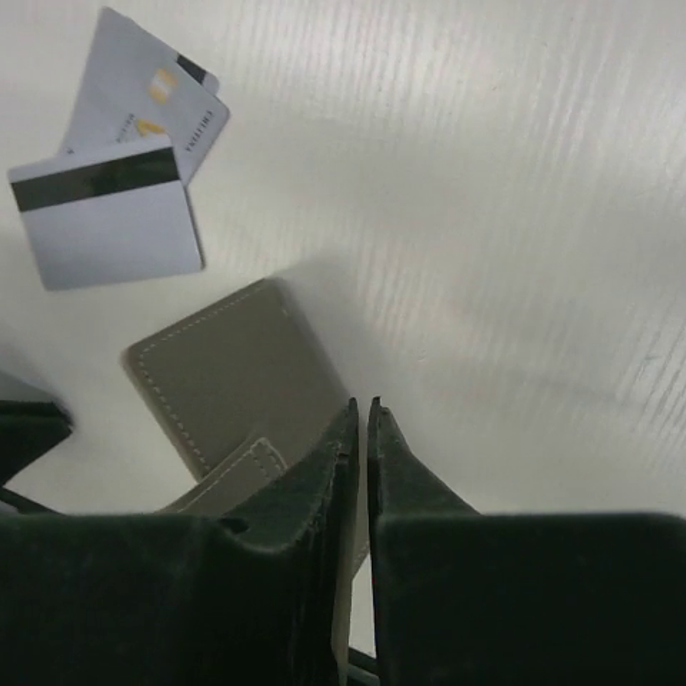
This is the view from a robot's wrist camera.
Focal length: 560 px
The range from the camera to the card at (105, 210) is 23.2 centimetres.
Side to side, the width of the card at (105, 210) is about 5.4 centimetres.
